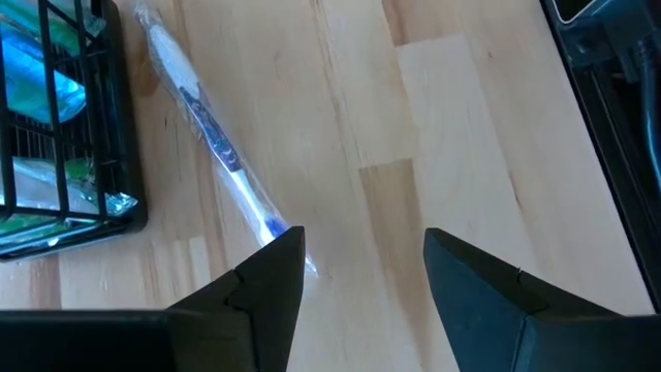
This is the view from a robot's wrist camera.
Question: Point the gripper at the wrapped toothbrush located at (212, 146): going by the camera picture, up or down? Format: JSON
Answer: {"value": "up"}

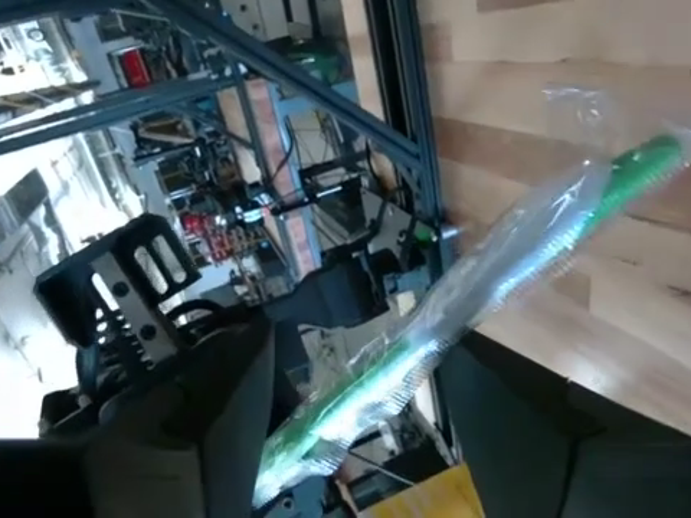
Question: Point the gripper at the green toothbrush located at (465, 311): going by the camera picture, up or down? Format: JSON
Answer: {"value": "up"}

